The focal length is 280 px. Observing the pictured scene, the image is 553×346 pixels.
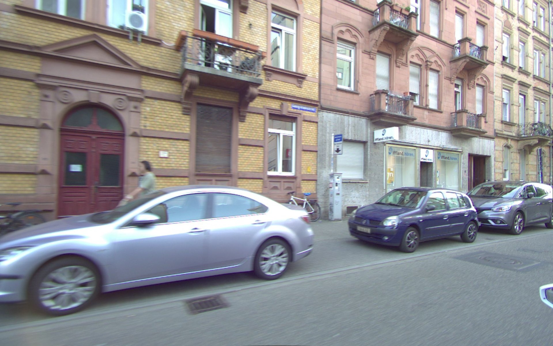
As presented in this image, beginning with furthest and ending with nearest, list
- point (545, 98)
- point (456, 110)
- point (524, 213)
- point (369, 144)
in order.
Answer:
point (545, 98)
point (456, 110)
point (369, 144)
point (524, 213)

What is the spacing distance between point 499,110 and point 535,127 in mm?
2228

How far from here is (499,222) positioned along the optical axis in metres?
8.78

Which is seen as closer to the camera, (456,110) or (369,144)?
(369,144)

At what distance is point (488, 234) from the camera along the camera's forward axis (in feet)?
28.2

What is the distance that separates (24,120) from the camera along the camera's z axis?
6.72 metres

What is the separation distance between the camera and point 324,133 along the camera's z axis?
36.1ft

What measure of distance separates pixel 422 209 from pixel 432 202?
39.7 inches

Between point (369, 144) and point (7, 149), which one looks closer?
point (7, 149)

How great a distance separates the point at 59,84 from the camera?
711cm

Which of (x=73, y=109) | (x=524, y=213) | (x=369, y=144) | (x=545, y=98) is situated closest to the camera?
(x=73, y=109)

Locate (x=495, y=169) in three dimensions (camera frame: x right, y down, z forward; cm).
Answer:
(1353, -35, 1772)

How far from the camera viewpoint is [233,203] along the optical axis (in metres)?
5.61

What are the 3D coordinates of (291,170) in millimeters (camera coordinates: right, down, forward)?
(466, -153, 10636)

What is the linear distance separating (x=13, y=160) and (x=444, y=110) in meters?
17.6

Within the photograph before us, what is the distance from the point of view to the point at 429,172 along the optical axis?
14.5 metres

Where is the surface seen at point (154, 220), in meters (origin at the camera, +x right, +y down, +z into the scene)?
(-2.26, 0.80, 5.19)

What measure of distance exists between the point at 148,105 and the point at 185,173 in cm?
212

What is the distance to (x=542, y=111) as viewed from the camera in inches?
846

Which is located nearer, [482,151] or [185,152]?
[185,152]

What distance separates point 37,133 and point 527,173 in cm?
2685

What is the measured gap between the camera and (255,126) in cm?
973

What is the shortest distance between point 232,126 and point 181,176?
2.25 meters
